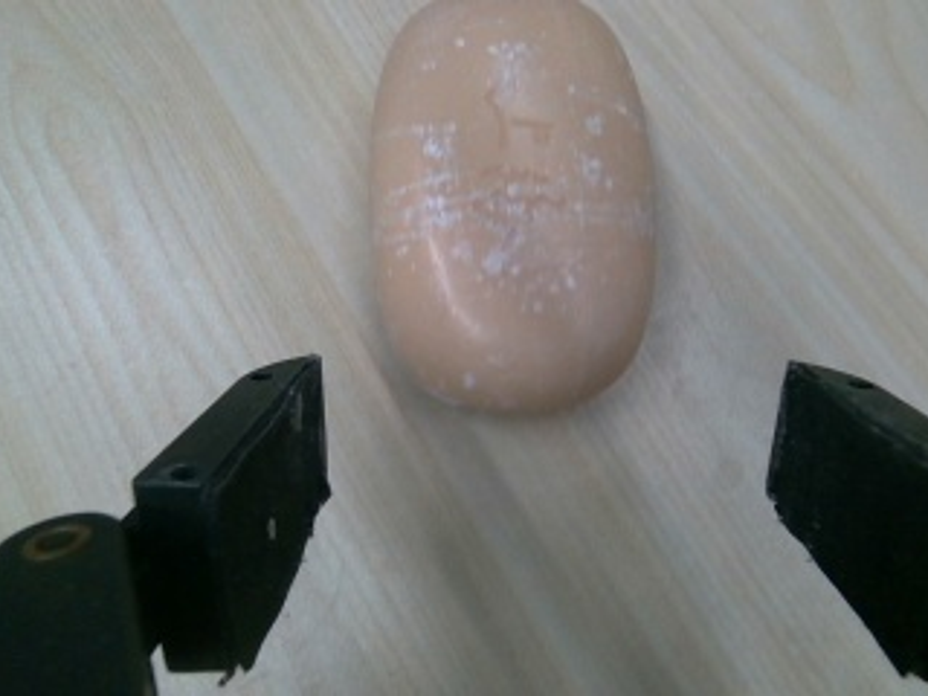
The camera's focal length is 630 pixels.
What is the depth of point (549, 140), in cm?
12.3
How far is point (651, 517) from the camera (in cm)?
13.7
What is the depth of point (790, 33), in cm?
15.4
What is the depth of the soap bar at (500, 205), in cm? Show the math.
Actual span ≈ 5.5 cm
Edges: (372, 205), (651, 205)
Span in pixels = 651 − 372 = 279 px
Distance from the camera = focal length × actual span / span in pixels = 630 × 5.5 / 279 = 12.4 cm
